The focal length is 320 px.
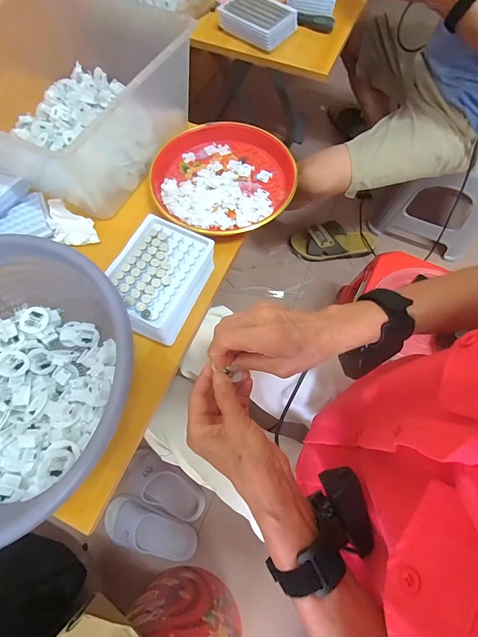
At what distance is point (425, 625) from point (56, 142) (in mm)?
676

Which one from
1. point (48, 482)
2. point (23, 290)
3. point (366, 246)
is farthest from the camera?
point (366, 246)

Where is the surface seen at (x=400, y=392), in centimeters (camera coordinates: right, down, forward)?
(13.9, 6.4, 27.6)

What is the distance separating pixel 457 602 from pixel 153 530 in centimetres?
72.6

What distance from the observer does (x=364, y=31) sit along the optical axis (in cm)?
92.9

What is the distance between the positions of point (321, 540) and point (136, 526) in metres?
0.618

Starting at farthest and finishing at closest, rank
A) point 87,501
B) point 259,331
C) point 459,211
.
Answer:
point 459,211
point 87,501
point 259,331

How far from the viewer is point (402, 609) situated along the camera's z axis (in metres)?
0.179

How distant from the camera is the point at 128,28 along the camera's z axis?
506 millimetres

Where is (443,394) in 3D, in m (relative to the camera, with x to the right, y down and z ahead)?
(0.148, 0.055, 0.234)

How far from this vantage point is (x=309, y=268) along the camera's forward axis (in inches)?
39.82

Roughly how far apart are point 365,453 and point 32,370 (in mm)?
373

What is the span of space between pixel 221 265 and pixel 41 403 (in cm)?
28.5

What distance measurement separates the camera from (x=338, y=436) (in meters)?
0.354

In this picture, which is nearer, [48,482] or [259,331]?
[259,331]

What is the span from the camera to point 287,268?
3.329ft

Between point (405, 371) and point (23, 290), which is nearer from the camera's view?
point (405, 371)

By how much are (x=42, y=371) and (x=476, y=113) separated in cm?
91.1

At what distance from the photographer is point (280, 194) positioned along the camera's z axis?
503mm

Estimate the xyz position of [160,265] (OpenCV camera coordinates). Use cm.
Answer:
(-9.4, -6.4, 38.6)

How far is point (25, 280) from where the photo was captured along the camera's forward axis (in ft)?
1.256

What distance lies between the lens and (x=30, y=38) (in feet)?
1.817

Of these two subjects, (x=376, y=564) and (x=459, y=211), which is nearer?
(x=376, y=564)
